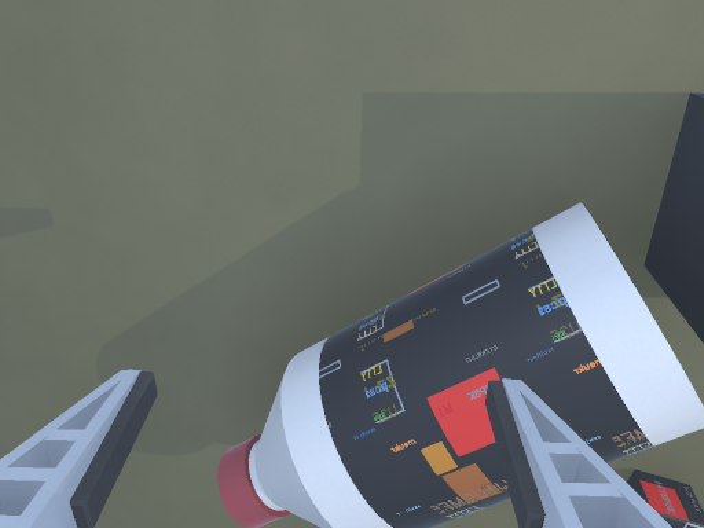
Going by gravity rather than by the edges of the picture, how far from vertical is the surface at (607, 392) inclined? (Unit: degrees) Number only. 80
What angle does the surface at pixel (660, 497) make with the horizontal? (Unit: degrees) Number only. 90
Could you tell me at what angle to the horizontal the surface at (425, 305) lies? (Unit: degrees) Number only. 82
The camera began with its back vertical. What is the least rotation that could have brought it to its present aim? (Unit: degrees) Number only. 64
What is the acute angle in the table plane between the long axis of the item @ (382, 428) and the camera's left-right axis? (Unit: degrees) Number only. 35
